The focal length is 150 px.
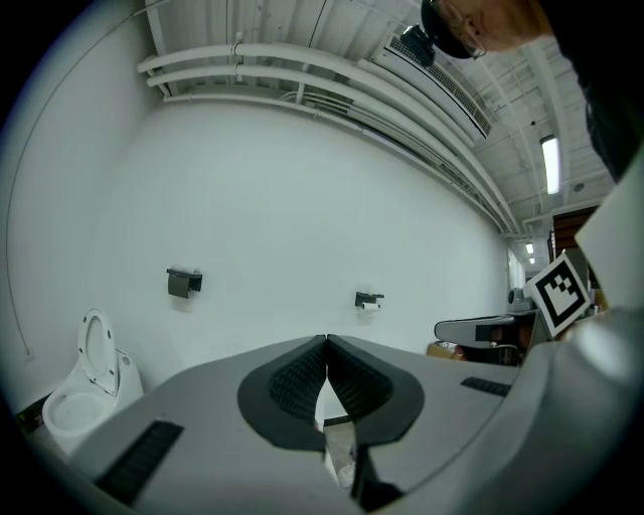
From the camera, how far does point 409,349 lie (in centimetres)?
109.7

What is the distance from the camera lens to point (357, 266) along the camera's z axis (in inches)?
40.23

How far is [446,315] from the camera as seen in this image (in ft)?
4.193

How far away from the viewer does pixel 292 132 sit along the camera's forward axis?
3.197 feet

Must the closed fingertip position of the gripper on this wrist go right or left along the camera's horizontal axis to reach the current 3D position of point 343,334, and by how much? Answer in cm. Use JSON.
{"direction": "right", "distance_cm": 12.3}

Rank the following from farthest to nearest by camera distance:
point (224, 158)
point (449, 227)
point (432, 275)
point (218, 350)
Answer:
1. point (449, 227)
2. point (432, 275)
3. point (224, 158)
4. point (218, 350)

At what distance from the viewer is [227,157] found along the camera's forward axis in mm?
814

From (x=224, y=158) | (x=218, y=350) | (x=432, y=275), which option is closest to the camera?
(x=218, y=350)

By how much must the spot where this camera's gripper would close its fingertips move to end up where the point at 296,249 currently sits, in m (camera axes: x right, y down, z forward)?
(-0.175, -0.108, 0.797)

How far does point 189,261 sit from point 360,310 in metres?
1.118

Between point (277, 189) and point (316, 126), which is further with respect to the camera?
point (316, 126)

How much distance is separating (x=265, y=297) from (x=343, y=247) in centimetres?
58.0

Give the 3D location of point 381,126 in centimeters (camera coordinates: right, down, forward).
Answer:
(54.5, -125.2, 111.0)

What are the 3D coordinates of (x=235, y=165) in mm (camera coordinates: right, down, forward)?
(-580, -619, 829)

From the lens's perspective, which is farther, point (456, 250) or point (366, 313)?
point (456, 250)

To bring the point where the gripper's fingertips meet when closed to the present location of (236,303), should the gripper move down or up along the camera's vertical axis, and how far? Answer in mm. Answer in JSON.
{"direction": "down", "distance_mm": 198}

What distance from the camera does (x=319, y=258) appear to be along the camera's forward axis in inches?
37.28

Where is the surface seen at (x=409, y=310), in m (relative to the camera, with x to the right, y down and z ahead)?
(0.702, 0.425, 1.126)

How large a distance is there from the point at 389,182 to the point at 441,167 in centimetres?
102.0

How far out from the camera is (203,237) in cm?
74.5

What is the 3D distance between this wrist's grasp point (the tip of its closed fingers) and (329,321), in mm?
888

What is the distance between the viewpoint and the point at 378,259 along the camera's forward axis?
3.537 ft

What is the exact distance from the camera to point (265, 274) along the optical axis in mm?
840

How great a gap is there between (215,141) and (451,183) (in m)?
2.444

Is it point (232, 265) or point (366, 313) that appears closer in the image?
point (232, 265)

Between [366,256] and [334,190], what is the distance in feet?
1.724

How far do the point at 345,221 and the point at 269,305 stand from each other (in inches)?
28.71
